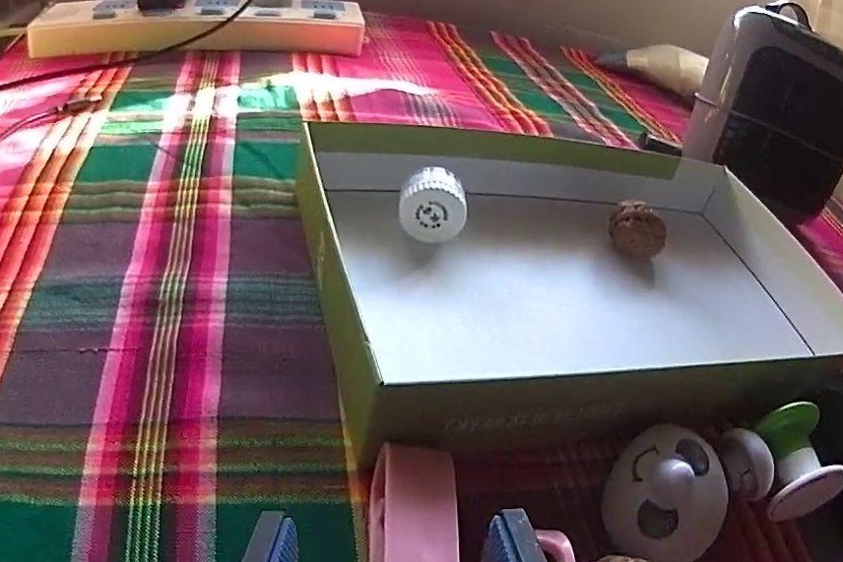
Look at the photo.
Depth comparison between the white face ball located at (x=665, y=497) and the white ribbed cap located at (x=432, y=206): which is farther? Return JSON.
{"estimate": "white ribbed cap"}
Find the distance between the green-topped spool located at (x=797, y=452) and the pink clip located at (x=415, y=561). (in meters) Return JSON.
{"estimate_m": 0.141}
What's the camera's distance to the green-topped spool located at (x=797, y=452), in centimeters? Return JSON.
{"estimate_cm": 17.3}
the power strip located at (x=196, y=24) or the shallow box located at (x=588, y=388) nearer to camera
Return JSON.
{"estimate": "shallow box"}
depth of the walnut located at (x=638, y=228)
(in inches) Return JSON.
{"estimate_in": 10.0}
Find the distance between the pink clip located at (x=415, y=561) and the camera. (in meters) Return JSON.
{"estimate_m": 0.130}
